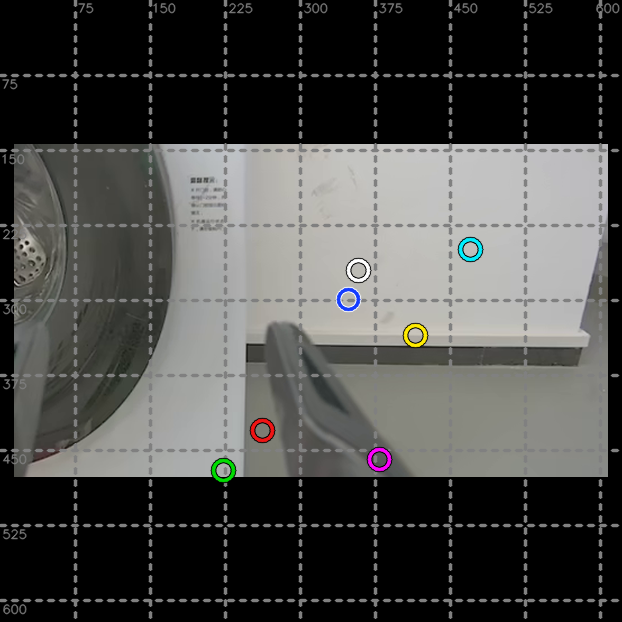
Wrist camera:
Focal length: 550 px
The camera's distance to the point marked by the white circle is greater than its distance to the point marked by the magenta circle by 105.8 centimeters.
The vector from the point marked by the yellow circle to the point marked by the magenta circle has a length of 113.9 centimeters.
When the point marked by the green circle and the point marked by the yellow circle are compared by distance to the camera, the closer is the point marked by the green circle.
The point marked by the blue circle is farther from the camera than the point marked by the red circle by 19.0 centimeters.
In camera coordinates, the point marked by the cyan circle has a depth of 114.7 centimeters.
